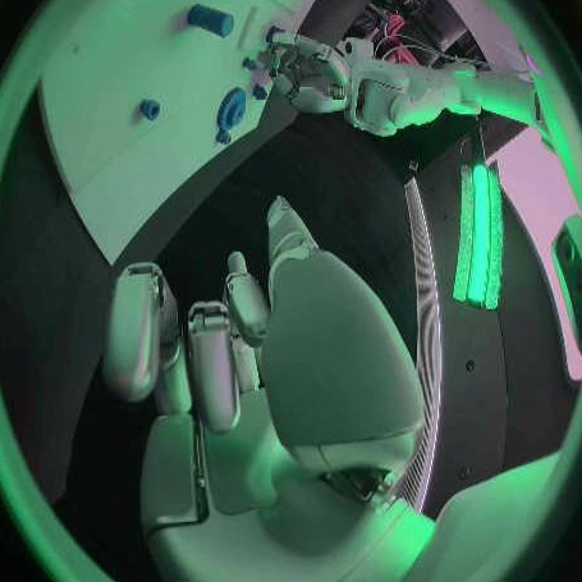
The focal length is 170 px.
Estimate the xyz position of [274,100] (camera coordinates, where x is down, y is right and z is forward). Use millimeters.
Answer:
(-381, -39, 327)

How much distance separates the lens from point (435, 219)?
5.292 feet

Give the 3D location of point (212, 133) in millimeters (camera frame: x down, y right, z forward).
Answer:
(-198, -122, 210)

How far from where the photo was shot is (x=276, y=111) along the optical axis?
1.299 feet

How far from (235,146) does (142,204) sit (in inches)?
9.97

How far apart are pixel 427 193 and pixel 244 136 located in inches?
106.73

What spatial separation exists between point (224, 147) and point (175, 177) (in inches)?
4.93

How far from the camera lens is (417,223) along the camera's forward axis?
1.820 metres

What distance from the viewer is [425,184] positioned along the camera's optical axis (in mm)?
1970

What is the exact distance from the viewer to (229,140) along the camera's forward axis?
237 mm

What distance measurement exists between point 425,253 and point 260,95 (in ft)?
6.636

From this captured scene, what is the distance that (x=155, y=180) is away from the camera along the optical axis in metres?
0.156

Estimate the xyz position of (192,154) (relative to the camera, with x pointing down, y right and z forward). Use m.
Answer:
(-0.161, -0.145, 0.198)

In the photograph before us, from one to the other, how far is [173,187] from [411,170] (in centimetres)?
341.2

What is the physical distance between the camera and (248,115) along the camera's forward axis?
0.272m

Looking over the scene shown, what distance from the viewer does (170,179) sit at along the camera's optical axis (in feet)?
0.607

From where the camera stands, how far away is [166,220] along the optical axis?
23.8 centimetres
